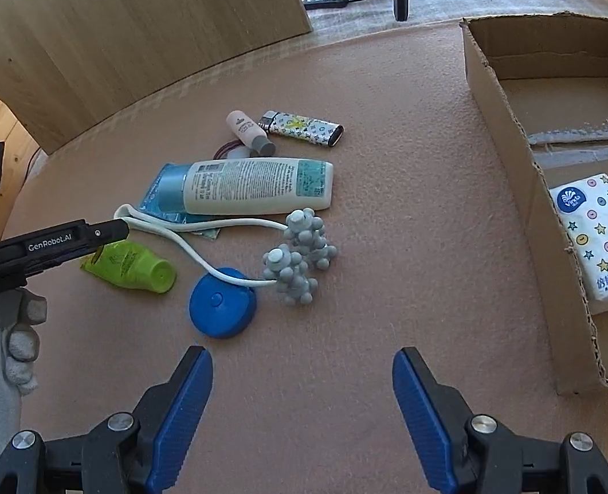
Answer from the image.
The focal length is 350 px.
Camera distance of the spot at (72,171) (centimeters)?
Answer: approx. 45.9 cm
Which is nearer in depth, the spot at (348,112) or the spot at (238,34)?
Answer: the spot at (348,112)
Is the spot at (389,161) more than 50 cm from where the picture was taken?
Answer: no
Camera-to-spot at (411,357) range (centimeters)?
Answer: approx. 10.1 cm
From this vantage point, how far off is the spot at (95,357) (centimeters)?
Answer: approx. 27.0 cm
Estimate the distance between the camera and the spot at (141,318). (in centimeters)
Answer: approx. 26.9 cm
